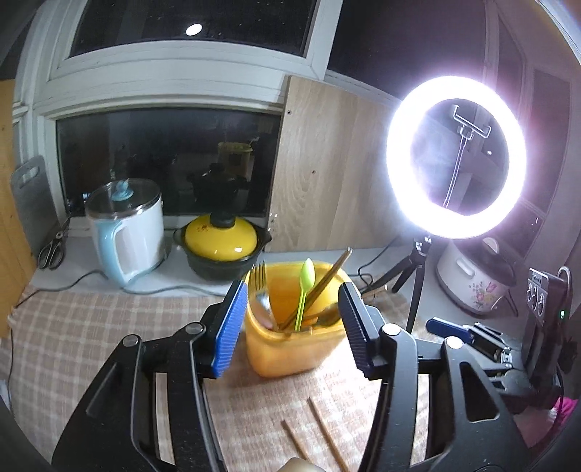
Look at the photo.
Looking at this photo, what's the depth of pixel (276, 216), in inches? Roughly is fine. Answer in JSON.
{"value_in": 20}

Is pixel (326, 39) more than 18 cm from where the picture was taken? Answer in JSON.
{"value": true}

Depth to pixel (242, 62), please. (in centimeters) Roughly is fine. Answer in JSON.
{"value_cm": 34}

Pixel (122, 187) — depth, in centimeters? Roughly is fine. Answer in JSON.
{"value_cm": 32}

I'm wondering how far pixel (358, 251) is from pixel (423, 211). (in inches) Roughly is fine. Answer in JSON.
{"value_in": 13}

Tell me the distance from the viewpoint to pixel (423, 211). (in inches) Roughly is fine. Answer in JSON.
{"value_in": 12}

